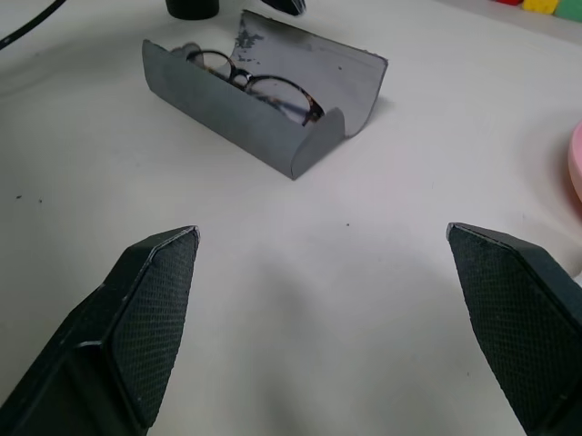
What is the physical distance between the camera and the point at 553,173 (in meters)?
0.24

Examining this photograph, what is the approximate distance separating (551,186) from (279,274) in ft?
0.63

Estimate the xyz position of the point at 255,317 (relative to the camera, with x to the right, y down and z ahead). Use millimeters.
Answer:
(-16, 47, 165)

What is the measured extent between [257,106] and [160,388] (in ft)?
0.59

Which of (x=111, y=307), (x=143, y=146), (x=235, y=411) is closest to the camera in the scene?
(x=111, y=307)

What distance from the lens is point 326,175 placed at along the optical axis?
235 mm

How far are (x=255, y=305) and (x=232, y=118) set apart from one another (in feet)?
0.42

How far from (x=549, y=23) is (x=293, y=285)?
20.36 inches

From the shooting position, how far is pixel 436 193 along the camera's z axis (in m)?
0.23

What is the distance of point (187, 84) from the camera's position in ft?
0.83

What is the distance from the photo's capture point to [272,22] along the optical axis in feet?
0.95

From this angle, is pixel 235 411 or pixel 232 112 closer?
pixel 235 411

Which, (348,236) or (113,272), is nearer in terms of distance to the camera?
(113,272)

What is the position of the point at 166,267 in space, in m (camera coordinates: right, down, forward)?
(-0.027, 0.011, 0.078)

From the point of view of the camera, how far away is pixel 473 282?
0.09 meters

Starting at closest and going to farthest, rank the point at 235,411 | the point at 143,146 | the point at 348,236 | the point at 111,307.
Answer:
the point at 111,307
the point at 235,411
the point at 348,236
the point at 143,146

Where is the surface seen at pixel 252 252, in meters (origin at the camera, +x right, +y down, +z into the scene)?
(-0.019, 0.020, 0.190)

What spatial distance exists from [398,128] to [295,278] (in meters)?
0.16

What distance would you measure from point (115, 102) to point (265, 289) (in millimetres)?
213

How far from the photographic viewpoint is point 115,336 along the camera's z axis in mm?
58

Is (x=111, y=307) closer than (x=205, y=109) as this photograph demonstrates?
Yes

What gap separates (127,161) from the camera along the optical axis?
23.8cm

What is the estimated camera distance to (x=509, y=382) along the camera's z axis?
0.239 feet
